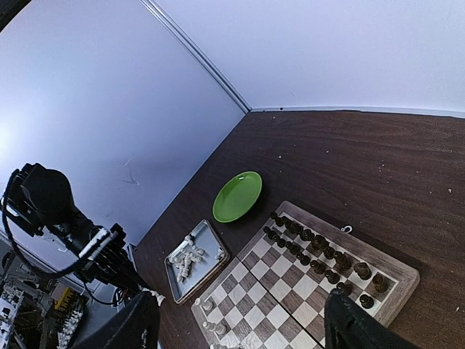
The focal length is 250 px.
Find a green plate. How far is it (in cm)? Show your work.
Pixel: (236, 198)
Edges: (215, 218), (258, 175)
Size in pixels = √((258 - 215)² + (218 - 175)²) = 61 px
Real size ≈ 14.9 cm
Depth = focal length × real size / size in pixels = 250 × 14.9 / 61 = 61.1 cm
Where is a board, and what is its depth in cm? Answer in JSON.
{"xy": [291, 285], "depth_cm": 33.6}
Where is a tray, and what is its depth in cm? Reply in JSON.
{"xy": [205, 238], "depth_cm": 59.7}
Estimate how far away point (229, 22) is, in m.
0.62
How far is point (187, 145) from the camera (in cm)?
92.2
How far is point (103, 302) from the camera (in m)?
0.72
